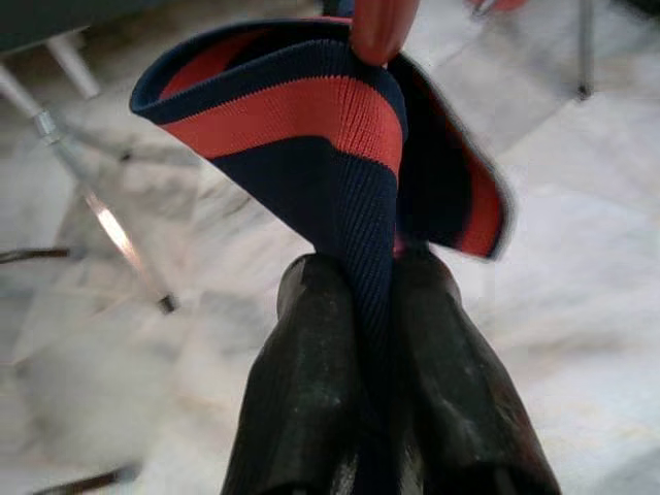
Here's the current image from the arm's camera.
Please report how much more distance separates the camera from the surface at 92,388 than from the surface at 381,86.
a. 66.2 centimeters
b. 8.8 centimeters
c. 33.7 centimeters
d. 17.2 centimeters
a
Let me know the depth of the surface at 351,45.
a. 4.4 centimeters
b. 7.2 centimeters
b
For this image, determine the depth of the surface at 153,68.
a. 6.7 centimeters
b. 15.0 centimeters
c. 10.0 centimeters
c
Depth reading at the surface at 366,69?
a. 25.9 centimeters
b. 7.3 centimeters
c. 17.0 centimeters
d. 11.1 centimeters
b
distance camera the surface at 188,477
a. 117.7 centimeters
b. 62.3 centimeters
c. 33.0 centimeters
b
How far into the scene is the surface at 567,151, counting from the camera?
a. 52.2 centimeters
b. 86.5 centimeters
b
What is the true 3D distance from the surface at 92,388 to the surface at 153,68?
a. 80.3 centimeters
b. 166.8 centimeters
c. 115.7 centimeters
a
